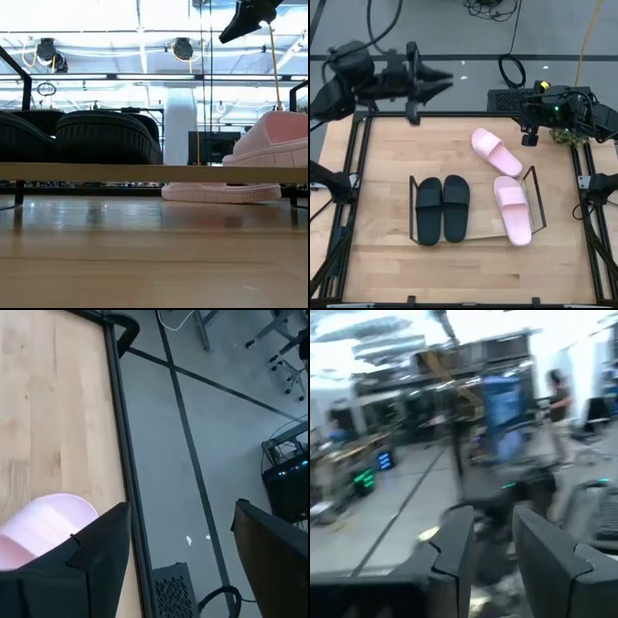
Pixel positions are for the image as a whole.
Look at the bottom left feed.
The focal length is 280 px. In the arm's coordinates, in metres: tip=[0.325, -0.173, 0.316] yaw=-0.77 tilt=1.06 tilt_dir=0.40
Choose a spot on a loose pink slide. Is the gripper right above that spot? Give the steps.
Loose pink slide: at (34, 534)
Where the gripper would land: (12, 599)
Offset right in the image ~ 0.001 m
Offset up in the image ~ 0.069 m
Image right, in the arm's axes = (cos(yaw), sin(yaw)) = (cos(-0.77), sin(-0.77)) = (0.718, -0.696)
Image up, in the arm's axes = (-sin(yaw), cos(yaw)) = (0.696, 0.718)
Move = offset right * image right + offset up * image up = 0.001 * (0.718, -0.696) + 0.069 * (0.696, 0.718) = (0.049, 0.049) m
Goal = tip + move = (0.325, -0.173) + (0.049, 0.049) = (0.374, -0.124) m
Distance to move = sqrt(0.049**2 + 0.049**2) = 0.069 m
Lined up (within 0.02 m)? 0.069 >= 0.02, so no
